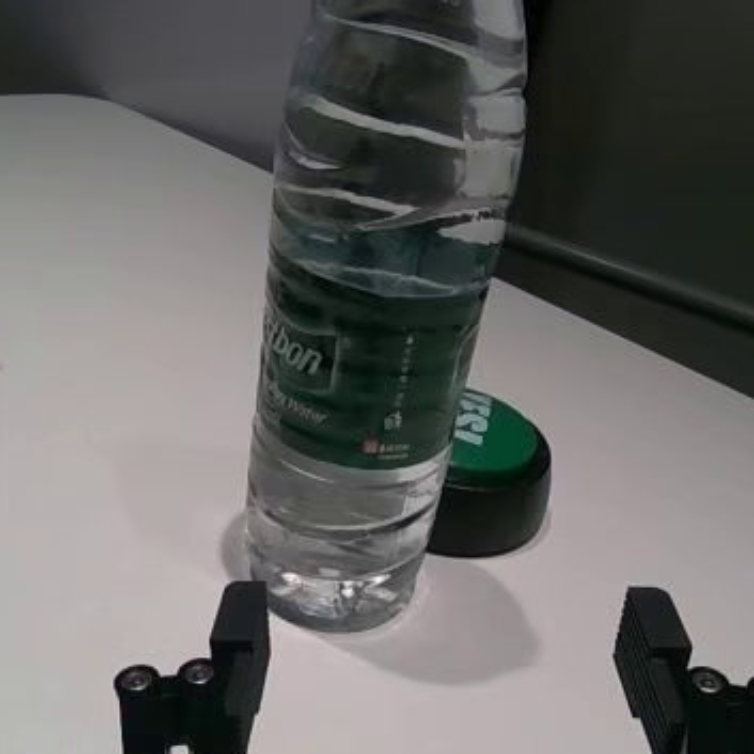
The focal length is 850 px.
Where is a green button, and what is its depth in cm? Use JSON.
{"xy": [496, 441], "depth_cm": 32.7}
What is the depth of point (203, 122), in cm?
75.4
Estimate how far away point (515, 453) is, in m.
0.325
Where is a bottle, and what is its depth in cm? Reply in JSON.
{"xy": [406, 110], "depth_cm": 18.8}
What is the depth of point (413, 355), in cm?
21.8
